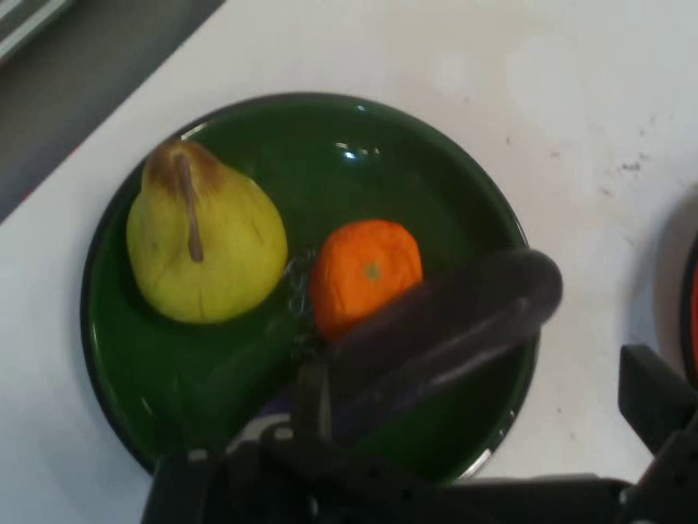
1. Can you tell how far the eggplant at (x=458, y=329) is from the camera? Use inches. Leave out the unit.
10.7
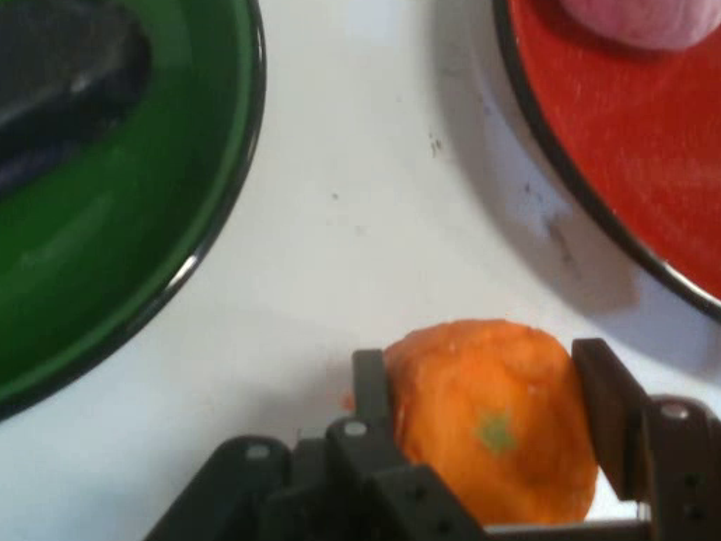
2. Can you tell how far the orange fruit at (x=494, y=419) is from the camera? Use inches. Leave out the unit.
6.4
